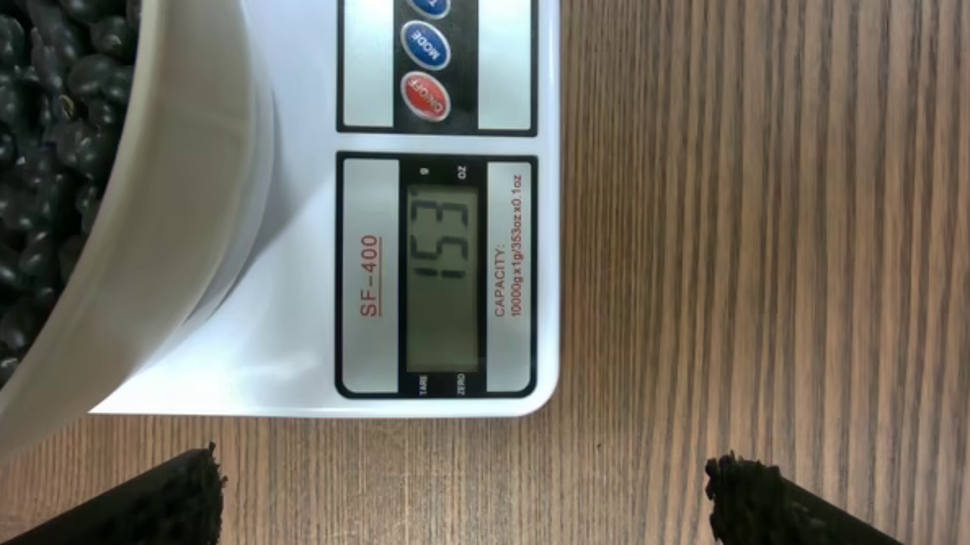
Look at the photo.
Is the red button located at [425, 97] leftwards compared to the claw?
yes
Within 4cm, is the end effector aimed at the bowl located at [95, 341]?
no
Robot: what's my move to the blue button located at [425, 46] in my own frame, on all axes?
left 1.5cm, then up 7.0cm, then forward 9.3cm
How far is the bowl located at [95, 341] from where the picture was taken?
about 8.4cm
What's the depth of the scale located at [386, 317] in this frame?
about 14.6cm
